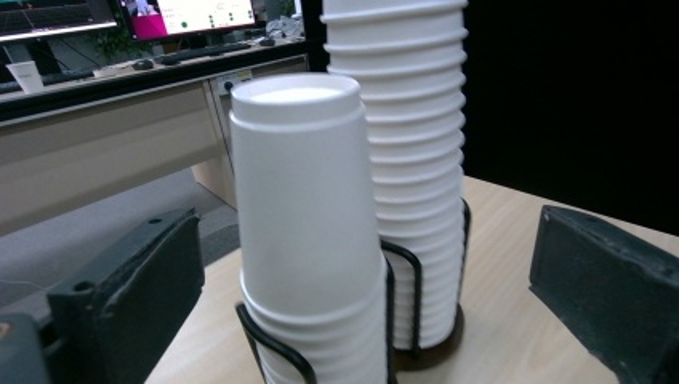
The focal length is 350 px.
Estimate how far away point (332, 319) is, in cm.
17.9
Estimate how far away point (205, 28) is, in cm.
173.9
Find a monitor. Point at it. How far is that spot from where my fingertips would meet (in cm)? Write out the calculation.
Where the fingertips would meet: at (369, 215), depth ≈ 11.4 cm
Monitor: at (160, 20), depth ≈ 160.9 cm
Forward = object depth − fingertip depth = 160.9 − 11.4 = 149.5 cm
Right of the fingertips ≈ -84.3 cm
Down from the fingertips ≈ -81.2 cm
Total distance = √(forward² + right² + down²) = √(149.5² + (-84.3)² + (-81.2)²) = 189.9 cm
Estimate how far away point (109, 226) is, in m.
1.777
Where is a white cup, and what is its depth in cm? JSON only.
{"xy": [24, 69], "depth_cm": 111.2}
